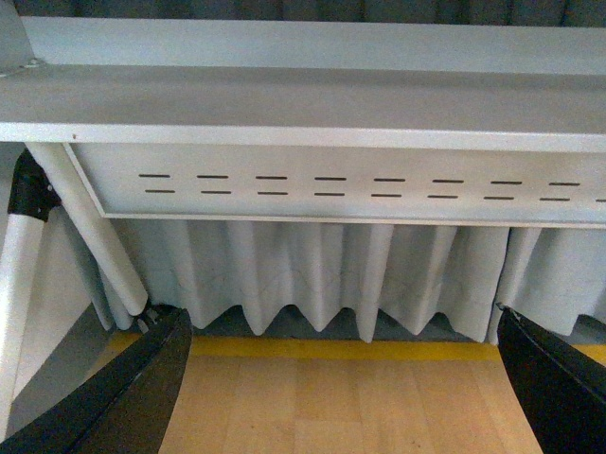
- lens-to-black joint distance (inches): 20
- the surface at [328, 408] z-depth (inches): 28
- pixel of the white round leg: [90, 228]
